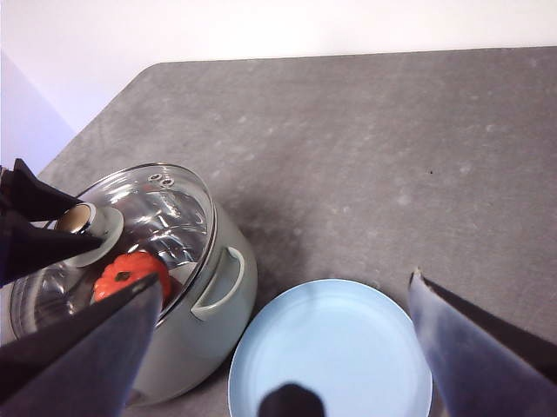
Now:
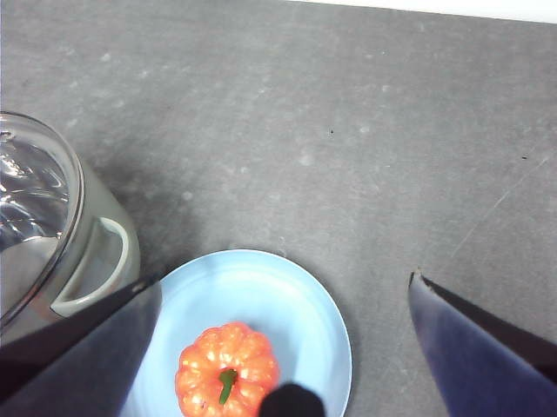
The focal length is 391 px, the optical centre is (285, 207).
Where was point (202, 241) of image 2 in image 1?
[307, 271]
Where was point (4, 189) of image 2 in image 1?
[167, 226]
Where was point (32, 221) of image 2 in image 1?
[184, 250]
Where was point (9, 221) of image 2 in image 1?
[169, 249]
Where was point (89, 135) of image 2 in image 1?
[227, 182]
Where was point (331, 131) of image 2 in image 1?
[430, 172]
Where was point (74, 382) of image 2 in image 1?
on the gripper
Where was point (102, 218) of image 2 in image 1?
[228, 247]
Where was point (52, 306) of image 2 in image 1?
[191, 309]
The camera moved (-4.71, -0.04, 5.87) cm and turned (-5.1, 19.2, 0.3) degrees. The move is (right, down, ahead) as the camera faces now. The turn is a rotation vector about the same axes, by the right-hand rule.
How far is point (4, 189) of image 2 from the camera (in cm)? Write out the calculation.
Match in image 1: (167, 226)
Lens distortion: small
Without the rotation = (167, 226) rotated by (5.1, -19.2, -0.3) degrees = (1, 192)
Parallax in x = 1 - 4 = -3 px, too small to triangulate
Depth ≈ 38.2 cm
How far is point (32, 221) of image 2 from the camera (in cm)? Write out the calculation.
Match in image 1: (184, 250)
Lens distortion: small
Without the rotation = (184, 250) rotated by (5.1, -19.2, -0.3) degrees = (26, 220)
Parallax in x = 26 - 32 = -6 px, too small to triangulate
Depth ≈ 40.1 cm
